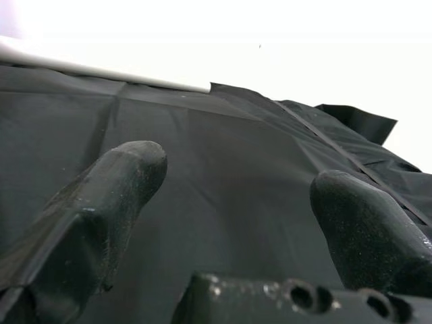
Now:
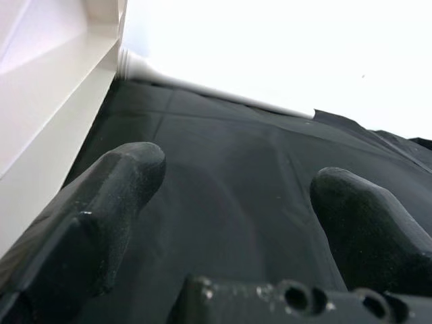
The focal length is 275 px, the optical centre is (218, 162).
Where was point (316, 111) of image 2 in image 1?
[212, 84]
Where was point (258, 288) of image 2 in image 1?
on the gripper
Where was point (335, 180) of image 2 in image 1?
on the gripper
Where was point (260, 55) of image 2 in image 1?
[142, 31]
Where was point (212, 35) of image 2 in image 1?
[83, 12]
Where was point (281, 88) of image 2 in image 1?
[172, 64]
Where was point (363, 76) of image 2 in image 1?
[256, 46]
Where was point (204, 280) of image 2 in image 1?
on the gripper
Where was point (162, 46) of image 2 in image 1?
[25, 28]
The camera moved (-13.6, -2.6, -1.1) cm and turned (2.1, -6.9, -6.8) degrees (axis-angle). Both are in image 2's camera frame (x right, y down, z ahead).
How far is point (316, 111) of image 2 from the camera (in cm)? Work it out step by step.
In image 1: (212, 84)
Lens distortion: small
With the camera's turn undone = (212, 84) rotated by (-2.1, 6.9, 6.8) degrees = (254, 96)
Parallax in x = 254 - 316 = -62 px
Pixels from centre = 254 - 218 = 36 px
Depth = (focal length × move right - pixels from centre × move ahead) / parallax = (275 × (-13.6) - 36 × (-1.1)) / (-62) = (-3740 - (-39.6)) / (-62) = -3700.4 / (-62) = 59.7 cm
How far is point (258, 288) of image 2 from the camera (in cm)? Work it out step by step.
In image 1: it moves with the camera, so can't triangulate
Depth ≈ 5.0 cm
